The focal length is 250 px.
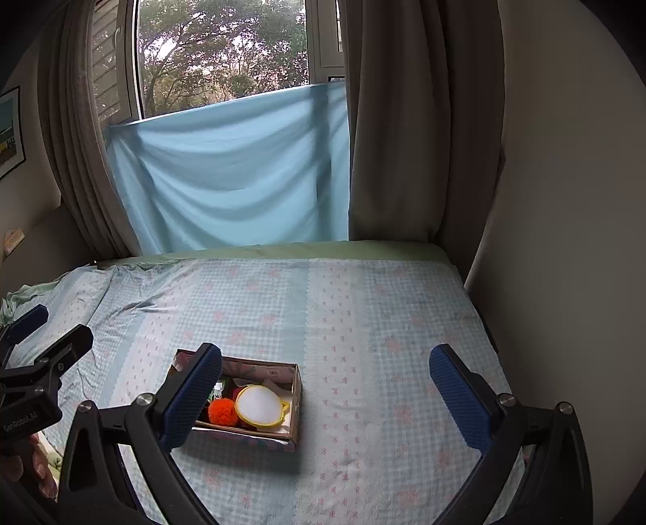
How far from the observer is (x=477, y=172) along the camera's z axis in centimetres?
72.4

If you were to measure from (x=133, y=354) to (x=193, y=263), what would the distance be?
1.485 ft

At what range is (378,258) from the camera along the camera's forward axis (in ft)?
2.950

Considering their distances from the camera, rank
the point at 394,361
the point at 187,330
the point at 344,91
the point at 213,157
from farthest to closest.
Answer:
the point at 213,157
the point at 344,91
the point at 187,330
the point at 394,361

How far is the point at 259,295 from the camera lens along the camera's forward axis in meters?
0.793

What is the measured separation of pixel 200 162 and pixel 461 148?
1.095 meters

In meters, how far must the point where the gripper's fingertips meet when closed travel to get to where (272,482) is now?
0.484

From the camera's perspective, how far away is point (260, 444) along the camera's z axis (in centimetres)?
43.0

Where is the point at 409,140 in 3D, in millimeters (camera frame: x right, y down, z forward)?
(284, -448, 692)

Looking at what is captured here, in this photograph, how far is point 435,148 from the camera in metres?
0.693

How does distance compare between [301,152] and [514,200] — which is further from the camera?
[301,152]

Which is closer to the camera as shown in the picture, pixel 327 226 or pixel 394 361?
pixel 394 361

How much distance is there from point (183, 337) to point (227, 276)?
287 millimetres

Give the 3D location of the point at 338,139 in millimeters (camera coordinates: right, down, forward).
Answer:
(62, -577, 923)

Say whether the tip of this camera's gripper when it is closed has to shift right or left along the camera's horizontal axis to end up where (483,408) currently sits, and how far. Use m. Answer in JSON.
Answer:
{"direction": "right", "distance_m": 0.056}

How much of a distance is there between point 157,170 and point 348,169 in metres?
0.950

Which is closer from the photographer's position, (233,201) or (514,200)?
(514,200)

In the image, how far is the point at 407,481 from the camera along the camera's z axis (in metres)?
0.363

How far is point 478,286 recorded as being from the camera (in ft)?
2.999

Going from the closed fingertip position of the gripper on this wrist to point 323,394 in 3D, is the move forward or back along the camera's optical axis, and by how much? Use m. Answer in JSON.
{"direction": "forward", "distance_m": 0.420}

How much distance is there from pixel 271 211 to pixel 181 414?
3.777 feet

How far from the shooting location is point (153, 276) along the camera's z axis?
2.927 ft

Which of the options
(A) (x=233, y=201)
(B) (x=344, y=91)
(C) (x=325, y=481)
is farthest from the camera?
(A) (x=233, y=201)

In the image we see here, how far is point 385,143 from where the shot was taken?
28.95 inches

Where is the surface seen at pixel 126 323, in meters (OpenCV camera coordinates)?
(-0.749, 0.177, 0.709)

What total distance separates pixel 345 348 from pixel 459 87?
3.021 ft

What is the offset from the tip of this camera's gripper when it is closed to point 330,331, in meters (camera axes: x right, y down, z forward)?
(0.019, 0.115, 0.553)
